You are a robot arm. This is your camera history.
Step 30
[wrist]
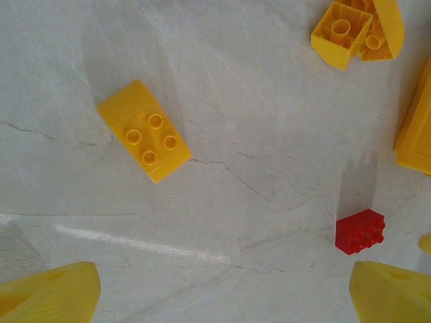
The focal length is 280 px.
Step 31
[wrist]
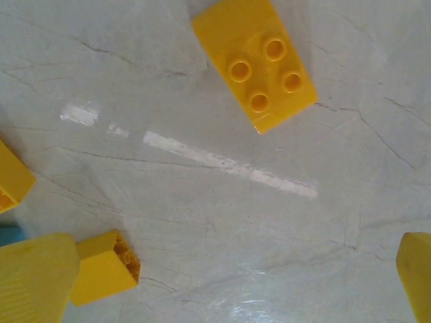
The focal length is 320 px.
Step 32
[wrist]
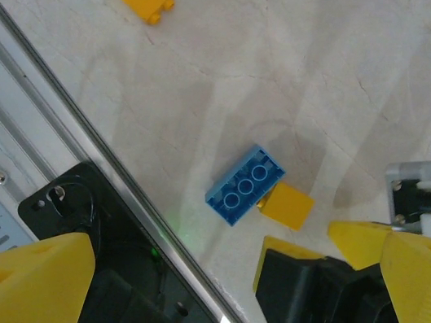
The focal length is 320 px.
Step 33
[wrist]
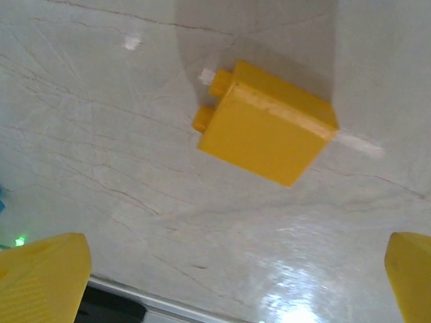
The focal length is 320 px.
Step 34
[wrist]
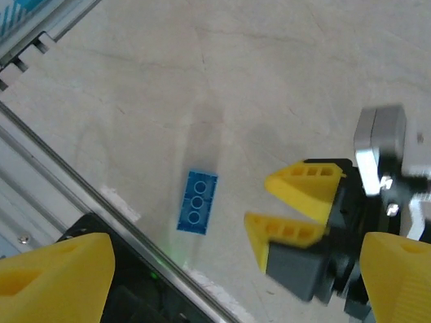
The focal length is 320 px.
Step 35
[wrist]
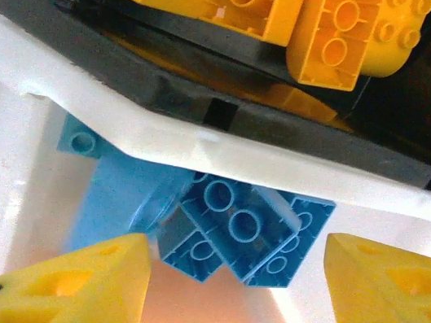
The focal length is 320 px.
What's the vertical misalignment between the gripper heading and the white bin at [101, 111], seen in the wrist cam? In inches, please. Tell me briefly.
Shift 1.7 inches up to line up.
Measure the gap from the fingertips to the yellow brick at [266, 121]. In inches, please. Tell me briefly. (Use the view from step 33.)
The gap is 1.6 inches.
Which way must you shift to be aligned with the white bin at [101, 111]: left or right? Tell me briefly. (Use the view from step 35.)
Hmm, left.
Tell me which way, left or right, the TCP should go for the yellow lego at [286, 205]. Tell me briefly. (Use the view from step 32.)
The yellow lego at [286, 205]? right.
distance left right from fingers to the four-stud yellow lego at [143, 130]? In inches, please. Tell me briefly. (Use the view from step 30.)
1.9 inches to the left to line up with the four-stud yellow lego at [143, 130].
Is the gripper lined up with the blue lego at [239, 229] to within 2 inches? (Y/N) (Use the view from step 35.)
Y.
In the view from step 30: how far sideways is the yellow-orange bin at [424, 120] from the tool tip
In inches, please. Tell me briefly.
It comes to 7.2 inches to the right.
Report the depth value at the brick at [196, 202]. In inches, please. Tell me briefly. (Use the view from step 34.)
I'd say 13.1 inches.
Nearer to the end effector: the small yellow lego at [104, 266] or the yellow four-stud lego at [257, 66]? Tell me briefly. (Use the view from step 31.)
It's the yellow four-stud lego.
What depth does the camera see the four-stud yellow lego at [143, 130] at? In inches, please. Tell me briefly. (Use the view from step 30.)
Somewhere near 6.6 inches.
